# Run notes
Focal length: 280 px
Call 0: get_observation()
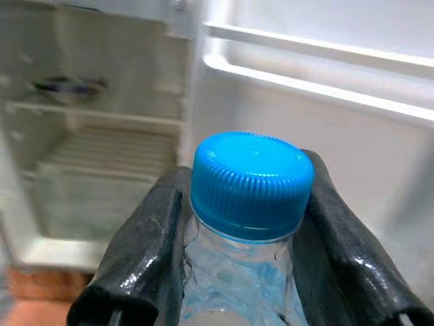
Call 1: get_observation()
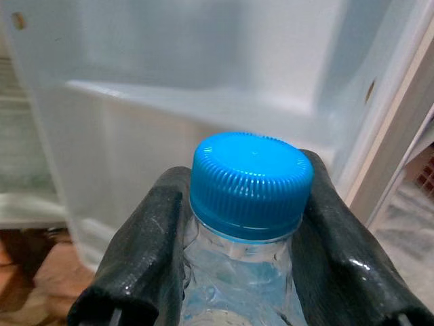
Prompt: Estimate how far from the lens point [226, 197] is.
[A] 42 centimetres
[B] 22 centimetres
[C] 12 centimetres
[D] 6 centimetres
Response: D

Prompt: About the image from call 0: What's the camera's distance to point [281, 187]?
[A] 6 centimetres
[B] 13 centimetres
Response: A

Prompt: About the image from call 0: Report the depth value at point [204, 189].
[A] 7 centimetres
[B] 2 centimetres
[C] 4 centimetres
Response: A

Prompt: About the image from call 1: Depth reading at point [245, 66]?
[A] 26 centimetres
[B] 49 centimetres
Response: A

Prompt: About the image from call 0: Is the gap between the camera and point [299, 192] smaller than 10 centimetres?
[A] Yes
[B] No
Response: A

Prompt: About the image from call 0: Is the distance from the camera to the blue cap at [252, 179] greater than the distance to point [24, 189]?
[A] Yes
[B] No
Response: B

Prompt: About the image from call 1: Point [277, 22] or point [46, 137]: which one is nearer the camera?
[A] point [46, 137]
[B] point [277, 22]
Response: B

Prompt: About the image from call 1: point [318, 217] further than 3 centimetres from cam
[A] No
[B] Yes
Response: B

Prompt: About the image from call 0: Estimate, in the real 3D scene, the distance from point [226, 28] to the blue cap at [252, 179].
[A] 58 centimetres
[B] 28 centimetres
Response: B

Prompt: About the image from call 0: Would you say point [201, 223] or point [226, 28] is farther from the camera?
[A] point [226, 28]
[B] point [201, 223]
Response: A

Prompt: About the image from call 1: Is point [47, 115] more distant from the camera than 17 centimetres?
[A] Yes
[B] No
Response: A

